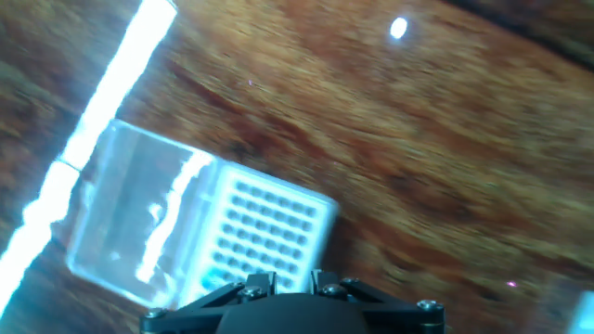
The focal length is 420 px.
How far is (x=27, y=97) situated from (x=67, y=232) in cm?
12.1

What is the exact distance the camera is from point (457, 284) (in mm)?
351

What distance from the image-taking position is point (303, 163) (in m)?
0.357

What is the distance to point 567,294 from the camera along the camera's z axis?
349 millimetres

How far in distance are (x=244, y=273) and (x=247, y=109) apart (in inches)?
5.44

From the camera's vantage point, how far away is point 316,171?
357 millimetres

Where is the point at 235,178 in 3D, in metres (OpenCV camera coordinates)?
(-0.047, 0.011, 0.302)

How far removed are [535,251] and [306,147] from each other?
0.686 feet

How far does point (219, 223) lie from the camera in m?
0.301

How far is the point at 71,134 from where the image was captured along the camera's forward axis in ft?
1.188

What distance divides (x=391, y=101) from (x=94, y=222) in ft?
0.897

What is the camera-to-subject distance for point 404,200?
13.94 inches

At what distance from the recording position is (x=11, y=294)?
361 mm

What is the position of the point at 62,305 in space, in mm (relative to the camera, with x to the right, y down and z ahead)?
(-203, 122, 360)

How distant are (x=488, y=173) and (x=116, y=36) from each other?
0.337 m

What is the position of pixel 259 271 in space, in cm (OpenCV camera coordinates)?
(-2.9, 7.7, 29.8)

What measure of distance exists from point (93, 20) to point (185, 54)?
0.085 metres

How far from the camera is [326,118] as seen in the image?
1.172 feet
